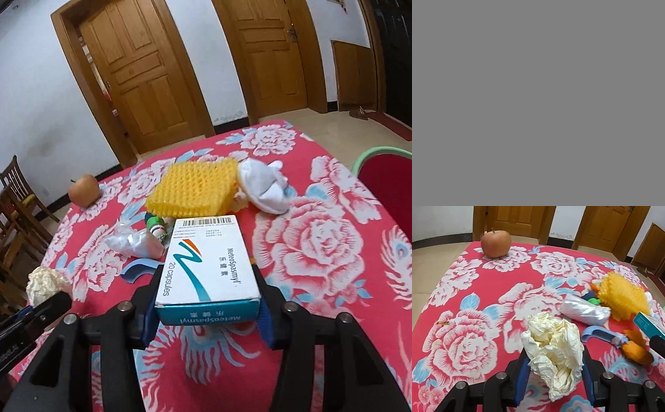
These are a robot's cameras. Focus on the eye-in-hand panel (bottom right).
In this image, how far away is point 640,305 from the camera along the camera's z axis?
201mm

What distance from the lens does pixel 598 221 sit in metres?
1.690

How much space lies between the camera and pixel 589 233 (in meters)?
1.841

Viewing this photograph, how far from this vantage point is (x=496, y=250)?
281 mm

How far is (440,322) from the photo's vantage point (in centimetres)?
17.2

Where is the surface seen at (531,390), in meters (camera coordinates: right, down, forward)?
(-0.010, 0.087, 0.136)

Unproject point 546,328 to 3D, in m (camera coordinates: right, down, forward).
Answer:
(0.006, 0.014, 0.104)

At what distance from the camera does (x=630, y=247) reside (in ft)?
5.784

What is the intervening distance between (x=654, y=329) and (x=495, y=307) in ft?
0.752

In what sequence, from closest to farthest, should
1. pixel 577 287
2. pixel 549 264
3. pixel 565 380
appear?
pixel 565 380
pixel 577 287
pixel 549 264

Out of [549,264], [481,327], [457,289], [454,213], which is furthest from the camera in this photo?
[454,213]

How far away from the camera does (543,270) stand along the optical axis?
29.8 centimetres

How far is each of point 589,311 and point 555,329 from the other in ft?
0.341

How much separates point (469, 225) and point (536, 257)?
166.3cm

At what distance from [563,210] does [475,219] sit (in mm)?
1077

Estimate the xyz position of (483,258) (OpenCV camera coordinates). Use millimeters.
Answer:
(-129, -116, 301)

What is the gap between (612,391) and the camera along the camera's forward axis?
0.181ft

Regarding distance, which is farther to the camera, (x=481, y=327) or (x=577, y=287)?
(x=577, y=287)

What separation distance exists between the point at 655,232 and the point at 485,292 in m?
2.629

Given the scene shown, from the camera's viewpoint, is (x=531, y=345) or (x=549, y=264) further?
(x=549, y=264)

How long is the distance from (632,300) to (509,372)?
0.731 ft

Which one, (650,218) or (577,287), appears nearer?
(577,287)

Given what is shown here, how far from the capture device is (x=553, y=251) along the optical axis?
1.238 ft
